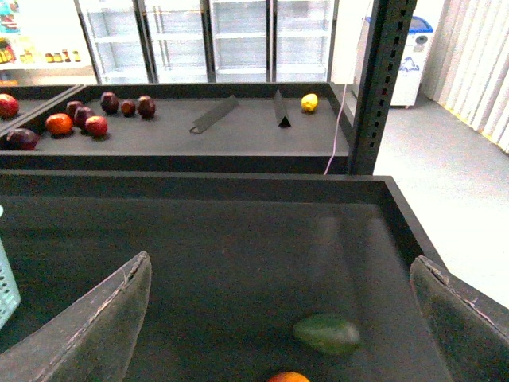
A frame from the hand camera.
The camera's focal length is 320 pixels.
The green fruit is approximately 2 in in width.
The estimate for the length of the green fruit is 3 in.
